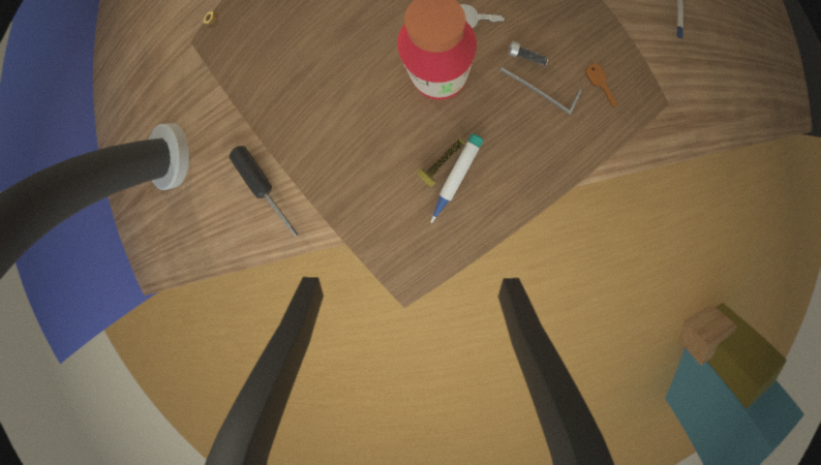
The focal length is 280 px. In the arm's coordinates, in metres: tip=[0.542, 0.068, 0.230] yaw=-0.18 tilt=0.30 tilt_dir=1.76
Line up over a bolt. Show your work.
Bolt: pixel (436, 167)
Where the gripper would land: (427, 216)
Gap right in the image ≈ 0.008 m
Gap up in the image ≈ 0.047 m
Image right, in the arm's axes = (cos(yaw), sin(yaw)) = (cos(-0.18), sin(-0.18)) = (0.984, -0.179)
Image up, in the arm's axes = (-sin(yaw), cos(yaw)) = (0.179, 0.984)
Move = gap right * image right + gap up * image up = 0.008 * (0.984, -0.179) + 0.047 * (0.179, 0.984) = (0.016, 0.045) m
Target = tip + move = (0.542, 0.068) + (0.016, 0.045) = (0.558, 0.113) m
Distance to move = sqrt(0.016^2 + 0.045^2) = 0.048 m
Already lined up (within 0.02 m)? 0.048 >= 0.02, so no
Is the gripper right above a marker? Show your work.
Marker: pixel (458, 172)
Where the gripper would land: (427, 216)
Gap right in the image ≈ 0.027 m
Gap up in the image ≈ 0.042 m
Image right, in the arm's axes = (cos(yaw), sin(yaw)) = (cos(-0.18), sin(-0.18)) = (0.984, -0.179)
Image up, in the arm's axes = (-sin(yaw), cos(yaw)) = (0.179, 0.984)
Move = gap right * image right + gap up * image up = 0.027 * (0.984, -0.179) + 0.042 * (0.179, 0.984) = (0.034, 0.036) m
Target = tip + move = (0.542, 0.068) + (0.034, 0.036) = (0.576, 0.104) m
Distance to move = sqrt(0.034^2 + 0.036^2) = 0.050 m
Lined up (within 0.02 m)? 0.050 >= 0.02, so no
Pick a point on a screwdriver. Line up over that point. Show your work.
Screwdriver: pixel (256, 180)
Where the gripper would land: (427, 216)
Gap right in the image ≈ -0.171 m
Gap up in the image ≈ 0.039 m
Image right, in the arm's axes = (cos(yaw), sin(yaw)) = (cos(-0.18), sin(-0.18)) = (0.984, -0.179)
Image up, in the arm's axes = (-sin(yaw), cos(yaw)) = (0.179, 0.984)
Move = gap right * image right + gap up * image up = -0.171 * (0.984, -0.179) + 0.039 * (0.179, 0.984) = (-0.161, 0.069) m
Target = tip + move = (0.542, 0.068) + (-0.161, 0.069) = (0.381, 0.137) m
Distance to move = sqrt((-0.161)^2 + 0.069^2) = 0.175 m
Already lined up (within 0.02 m)? 0.175 >= 0.02, so no
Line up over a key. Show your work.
Key: pixel (476, 16)
Where the gripper would land: (427, 216)
Gap right in the image ≈ 0.045 m
Gap up in the image ≈ 0.191 m
Image right, in the arm's axes = (cos(yaw), sin(yaw)) = (cos(-0.18), sin(-0.18)) = (0.984, -0.179)
Image up, in the arm's axes = (-sin(yaw), cos(yaw)) = (0.179, 0.984)
Move = gap right * image right + gap up * image up = 0.045 * (0.984, -0.179) + 0.191 * (0.179, 0.984) = (0.078, 0.180) m
Target = tip + move = (0.542, 0.068) + (0.078, 0.180) = (0.620, 0.248) m
Distance to move = sqrt(0.078^2 + 0.180^2) = 0.196 m
Already lined up (within 0.02 m)? 0.196 >= 0.02, so no
